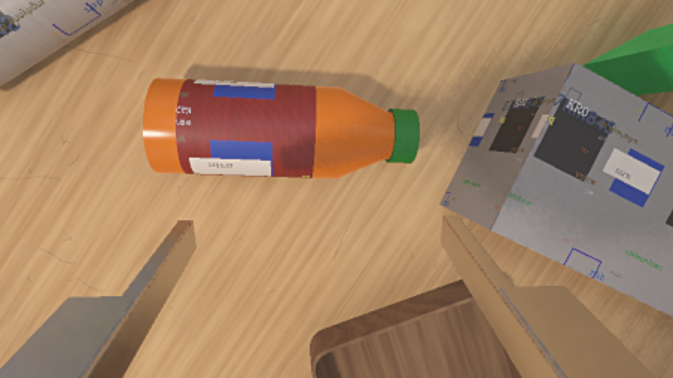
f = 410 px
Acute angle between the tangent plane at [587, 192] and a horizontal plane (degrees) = 0
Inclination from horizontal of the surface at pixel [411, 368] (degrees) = 0
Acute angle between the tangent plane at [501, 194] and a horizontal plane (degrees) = 89
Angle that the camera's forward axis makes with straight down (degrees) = 10
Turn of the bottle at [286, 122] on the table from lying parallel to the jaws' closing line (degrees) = 3
